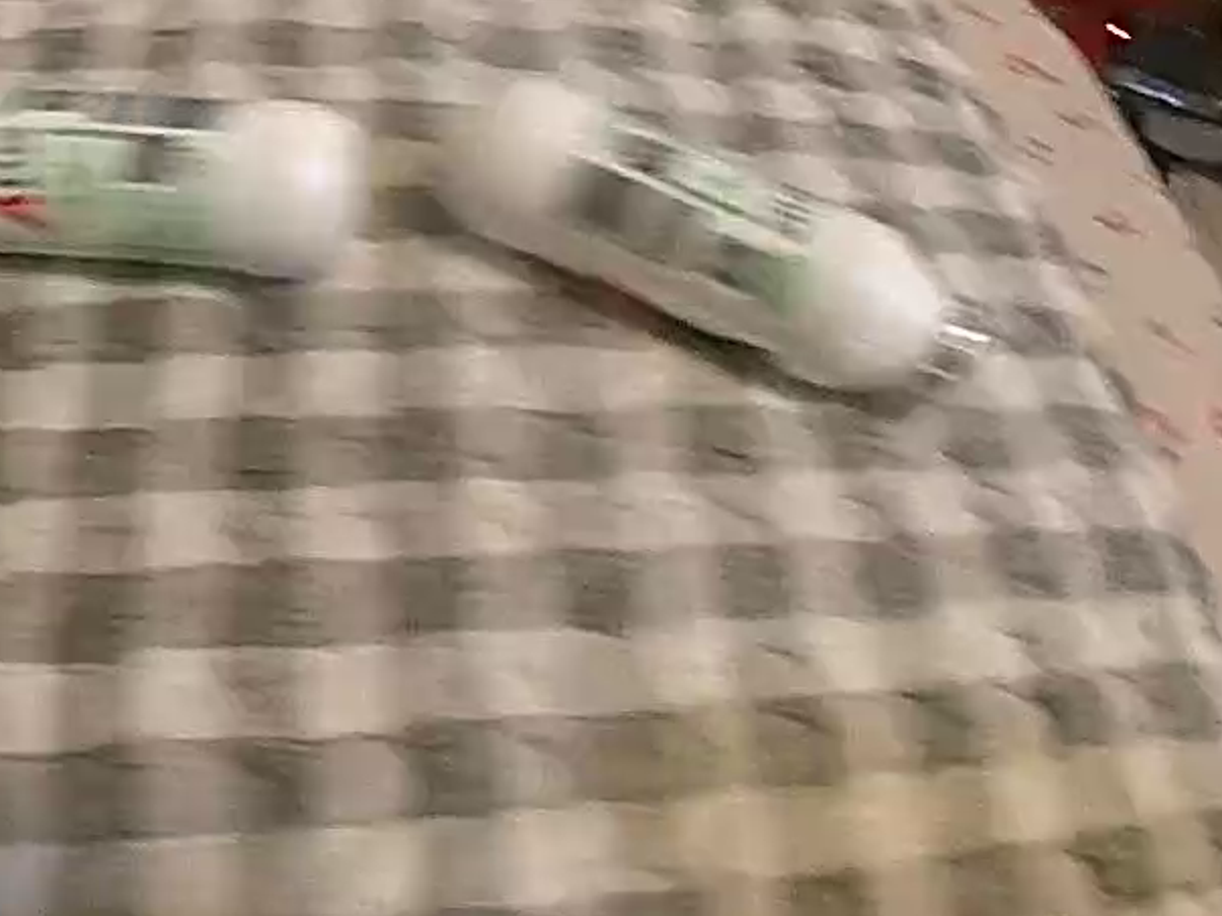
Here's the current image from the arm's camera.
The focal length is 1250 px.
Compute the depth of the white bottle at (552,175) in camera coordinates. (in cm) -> 23.9 centimeters
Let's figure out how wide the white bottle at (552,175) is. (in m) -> 0.033 meters
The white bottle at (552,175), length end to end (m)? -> 0.117 meters
